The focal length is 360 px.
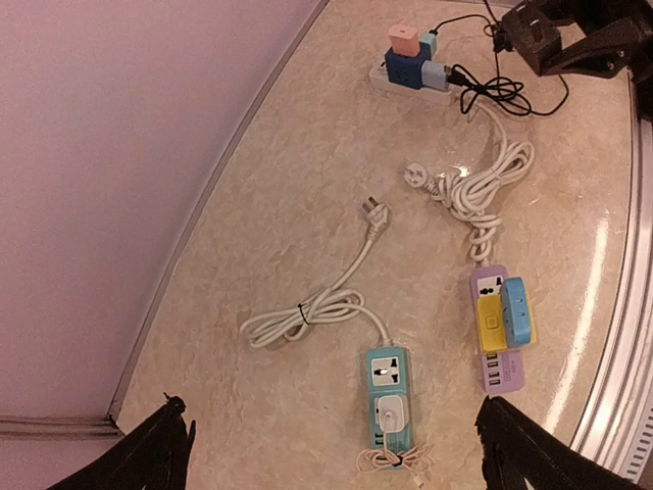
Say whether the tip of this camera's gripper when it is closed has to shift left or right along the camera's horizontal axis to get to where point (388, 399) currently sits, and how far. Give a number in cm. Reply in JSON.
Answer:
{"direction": "right", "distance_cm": 6.7}

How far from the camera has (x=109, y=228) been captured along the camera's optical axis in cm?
53.1

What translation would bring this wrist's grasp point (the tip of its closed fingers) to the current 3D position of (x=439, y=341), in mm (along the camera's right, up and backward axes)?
(144, -74, -350)

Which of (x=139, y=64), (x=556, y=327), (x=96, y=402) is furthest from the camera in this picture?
(x=96, y=402)

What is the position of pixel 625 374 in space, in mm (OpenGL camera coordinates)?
(388, -166, -334)

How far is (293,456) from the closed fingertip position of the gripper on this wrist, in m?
0.442

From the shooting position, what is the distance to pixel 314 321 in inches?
19.64

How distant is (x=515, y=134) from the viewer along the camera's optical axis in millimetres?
498

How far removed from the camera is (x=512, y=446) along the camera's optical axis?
0.071 metres

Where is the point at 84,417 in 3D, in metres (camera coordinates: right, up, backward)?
(-0.487, -0.342, -0.550)

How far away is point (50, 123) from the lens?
15.28 inches

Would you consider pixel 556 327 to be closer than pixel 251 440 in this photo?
Yes

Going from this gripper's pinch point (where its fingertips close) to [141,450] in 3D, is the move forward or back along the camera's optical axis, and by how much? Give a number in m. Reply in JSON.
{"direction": "back", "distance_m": 0.026}

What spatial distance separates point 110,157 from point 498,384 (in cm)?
64.2

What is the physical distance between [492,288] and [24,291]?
2.193 ft

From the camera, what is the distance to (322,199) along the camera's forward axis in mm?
578

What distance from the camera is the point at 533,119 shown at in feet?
1.622

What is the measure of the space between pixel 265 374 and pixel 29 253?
410mm

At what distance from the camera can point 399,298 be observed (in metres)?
0.483

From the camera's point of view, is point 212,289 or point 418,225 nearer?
point 418,225

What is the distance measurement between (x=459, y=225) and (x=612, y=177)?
0.265 metres

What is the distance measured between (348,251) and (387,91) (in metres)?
0.310

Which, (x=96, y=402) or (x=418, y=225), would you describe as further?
(x=96, y=402)

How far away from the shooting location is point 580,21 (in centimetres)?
18.5

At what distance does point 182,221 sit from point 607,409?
772 millimetres

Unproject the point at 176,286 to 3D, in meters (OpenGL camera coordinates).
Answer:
(-0.282, -0.075, -0.629)

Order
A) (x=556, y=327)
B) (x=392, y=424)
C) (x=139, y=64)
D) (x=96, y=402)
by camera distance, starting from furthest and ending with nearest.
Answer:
(x=96, y=402) → (x=139, y=64) → (x=556, y=327) → (x=392, y=424)
